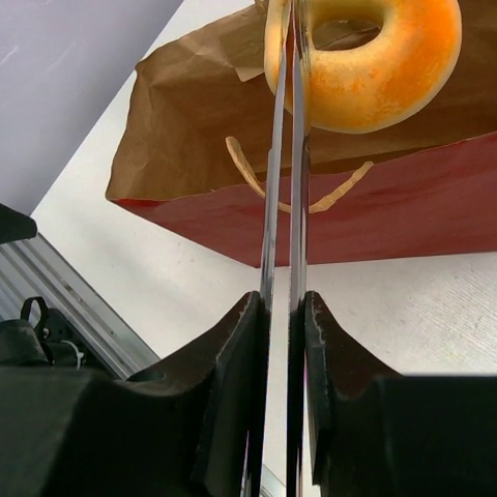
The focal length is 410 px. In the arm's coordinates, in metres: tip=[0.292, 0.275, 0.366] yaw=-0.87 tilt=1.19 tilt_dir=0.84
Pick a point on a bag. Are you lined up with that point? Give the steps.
Bag: pixel (381, 196)
Where the gripper would land if it went straight down: (391, 348)
Gap right in the picture ≈ 0.023 m (as if seen from straight overhead; perspective puts the point's pixel left of the landing spot)
Gap up in the picture ≈ 0.094 m
Picture right, in the arm's axes = (cos(yaw), sin(yaw)) = (cos(-0.87), sin(-0.87)) = (0.645, -0.764)
Picture up, in the arm's axes = (-sin(yaw), cos(yaw)) = (0.764, 0.645)
Move = gap right * picture right + gap up * picture up = 0.023 * (0.645, -0.764) + 0.094 * (0.764, 0.645) = (0.087, 0.043) m
Goal = tip + move = (0.292, 0.275) + (0.087, 0.043) = (0.379, 0.318) m
Length of the move = sqrt(0.087^2 + 0.043^2) = 0.097 m
Lined up (within 0.02 m)? 0.097 >= 0.02, so no
